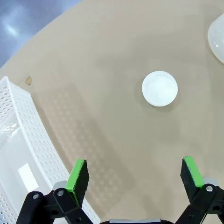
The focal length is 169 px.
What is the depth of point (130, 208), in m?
0.235
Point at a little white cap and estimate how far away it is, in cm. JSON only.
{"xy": [159, 88], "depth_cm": 24.8}
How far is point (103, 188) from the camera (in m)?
0.243
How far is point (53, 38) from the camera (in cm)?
29.0
